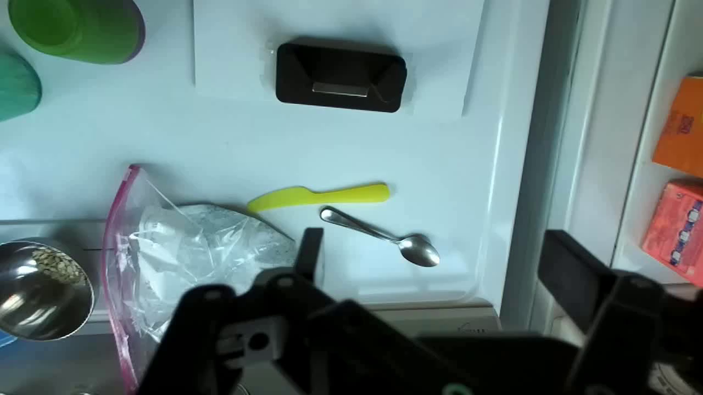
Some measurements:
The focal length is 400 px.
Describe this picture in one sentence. A robot gripper hangs over a white surface holding a yellow knife, a metal spoon, a clear plastic bag, a black object and green cups, with a metal bowl to the left and orange and red boxes to the right.
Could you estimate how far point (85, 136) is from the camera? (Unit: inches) The estimated depth of point (85, 136) from the camera is 18 inches.
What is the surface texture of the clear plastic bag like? Crinkled and shiny
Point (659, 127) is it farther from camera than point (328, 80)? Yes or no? yes
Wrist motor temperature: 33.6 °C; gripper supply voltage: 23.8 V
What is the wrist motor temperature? The wrist motor temperature is 33.6 °C.
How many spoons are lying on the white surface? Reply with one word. One
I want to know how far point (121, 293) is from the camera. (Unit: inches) Seen from the camera, point (121, 293) lies at a depth of 18 inches.
